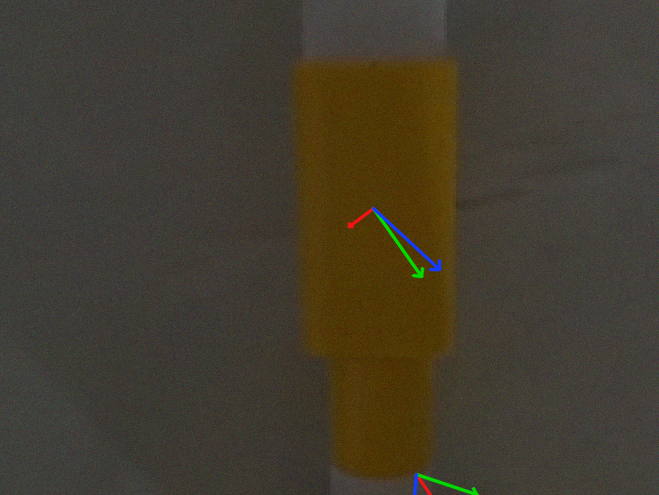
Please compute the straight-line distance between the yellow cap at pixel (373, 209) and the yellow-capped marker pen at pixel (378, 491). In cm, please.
2.4 cm
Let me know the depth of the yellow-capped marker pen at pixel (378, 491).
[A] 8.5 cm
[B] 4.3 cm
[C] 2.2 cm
[A]
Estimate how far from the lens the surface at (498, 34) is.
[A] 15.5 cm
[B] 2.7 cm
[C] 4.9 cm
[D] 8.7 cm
[D]
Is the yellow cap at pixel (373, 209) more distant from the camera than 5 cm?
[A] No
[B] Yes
[B]
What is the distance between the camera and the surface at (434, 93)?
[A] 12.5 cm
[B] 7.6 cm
[B]
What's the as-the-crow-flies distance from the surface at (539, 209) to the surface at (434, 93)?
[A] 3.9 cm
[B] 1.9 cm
[B]
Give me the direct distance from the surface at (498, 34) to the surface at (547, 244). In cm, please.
1.9 cm
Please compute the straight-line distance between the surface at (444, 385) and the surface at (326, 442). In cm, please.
1.2 cm
